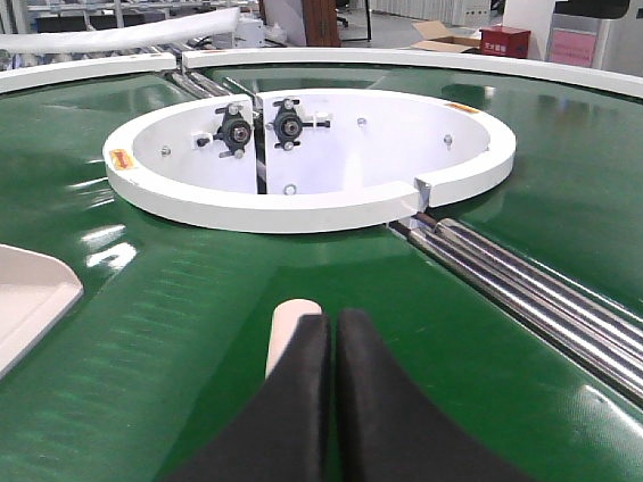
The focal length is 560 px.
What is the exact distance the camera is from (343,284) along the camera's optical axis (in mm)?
570

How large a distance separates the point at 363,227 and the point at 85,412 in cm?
36.9

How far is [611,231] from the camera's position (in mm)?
683

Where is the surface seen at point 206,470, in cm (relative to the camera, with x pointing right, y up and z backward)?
(-1.3, -2.6, -6.5)

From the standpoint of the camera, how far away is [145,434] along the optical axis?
0.403 metres

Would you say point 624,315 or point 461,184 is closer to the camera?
point 624,315

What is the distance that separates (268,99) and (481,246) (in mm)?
626

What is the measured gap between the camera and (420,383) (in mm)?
445

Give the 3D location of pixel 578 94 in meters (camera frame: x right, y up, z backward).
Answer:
(0.607, 0.346, -1.314)

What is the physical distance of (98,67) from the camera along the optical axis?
4.589 feet

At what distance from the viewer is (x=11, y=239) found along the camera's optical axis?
655 mm

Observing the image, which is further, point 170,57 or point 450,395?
point 170,57

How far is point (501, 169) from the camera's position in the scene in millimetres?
782

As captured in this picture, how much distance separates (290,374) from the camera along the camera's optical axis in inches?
3.71

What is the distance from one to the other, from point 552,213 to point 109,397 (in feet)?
1.862

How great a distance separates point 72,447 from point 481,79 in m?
1.366

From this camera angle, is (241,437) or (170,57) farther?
(170,57)

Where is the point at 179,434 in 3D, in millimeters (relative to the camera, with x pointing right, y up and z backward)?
(-99, -135, -403)

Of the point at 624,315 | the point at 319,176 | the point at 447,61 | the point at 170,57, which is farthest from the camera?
the point at 447,61

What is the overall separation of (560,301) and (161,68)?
1.266 meters

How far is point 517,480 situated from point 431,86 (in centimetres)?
142.4

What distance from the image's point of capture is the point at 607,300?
0.549 metres

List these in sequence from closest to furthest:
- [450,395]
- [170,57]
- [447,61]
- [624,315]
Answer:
[450,395] < [624,315] < [170,57] < [447,61]
